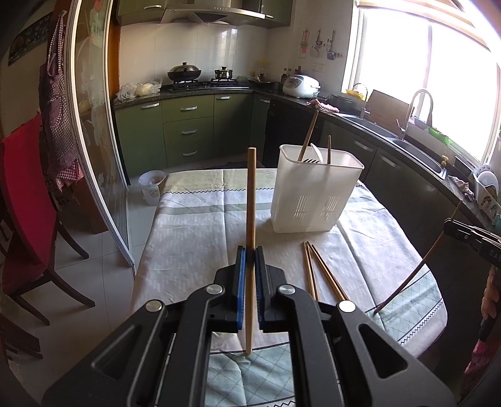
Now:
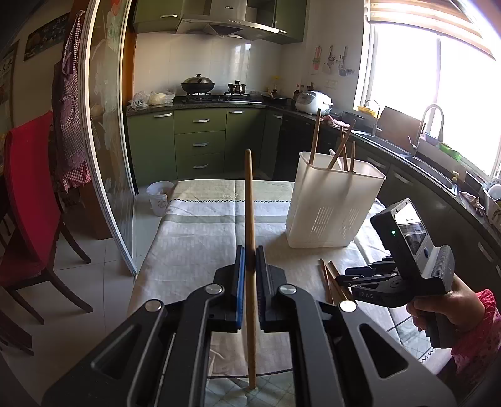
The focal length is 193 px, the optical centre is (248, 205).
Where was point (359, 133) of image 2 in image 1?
[347, 116]
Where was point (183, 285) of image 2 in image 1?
[179, 272]
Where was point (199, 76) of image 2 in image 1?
[185, 65]
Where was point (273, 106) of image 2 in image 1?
[260, 91]
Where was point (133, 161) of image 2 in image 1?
[123, 151]
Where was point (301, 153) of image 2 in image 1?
[281, 147]
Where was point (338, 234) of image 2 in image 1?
[320, 219]
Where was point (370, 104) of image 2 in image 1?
[358, 88]
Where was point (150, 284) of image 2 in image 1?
[150, 273]
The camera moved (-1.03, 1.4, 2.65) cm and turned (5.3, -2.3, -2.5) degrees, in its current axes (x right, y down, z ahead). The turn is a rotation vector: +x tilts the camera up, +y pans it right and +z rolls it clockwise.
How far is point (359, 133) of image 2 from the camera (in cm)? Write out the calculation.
Same point in image 1: (347, 116)
Lens distortion: too large to triangulate
Depth ≈ 110.5 cm
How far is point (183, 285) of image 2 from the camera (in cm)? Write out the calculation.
Same point in image 1: (179, 272)
Lens distortion: too large to triangulate
Depth ≈ 24.5 cm
